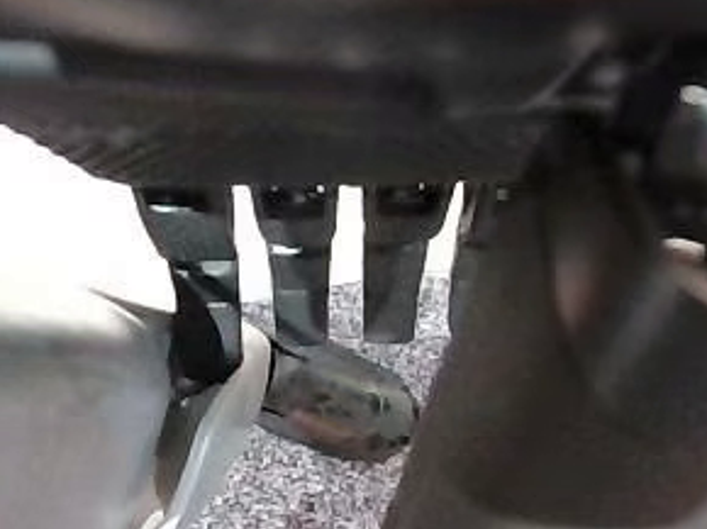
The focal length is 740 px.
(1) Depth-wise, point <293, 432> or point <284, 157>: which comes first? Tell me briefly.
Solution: The nearer one is point <284, 157>.
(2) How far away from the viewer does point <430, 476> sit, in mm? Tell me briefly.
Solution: Maybe 82 mm.
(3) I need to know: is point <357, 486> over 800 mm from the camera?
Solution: No.
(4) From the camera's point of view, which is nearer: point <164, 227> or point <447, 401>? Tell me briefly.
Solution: Point <447, 401> is closest.
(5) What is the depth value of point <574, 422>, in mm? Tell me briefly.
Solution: 63 mm from the camera.
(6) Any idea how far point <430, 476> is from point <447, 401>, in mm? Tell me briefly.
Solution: 10 mm or so.
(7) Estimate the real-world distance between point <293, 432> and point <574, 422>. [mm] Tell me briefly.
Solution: Best guess: 462 mm.
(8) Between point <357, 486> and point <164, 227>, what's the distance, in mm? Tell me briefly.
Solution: I'd say 422 mm.
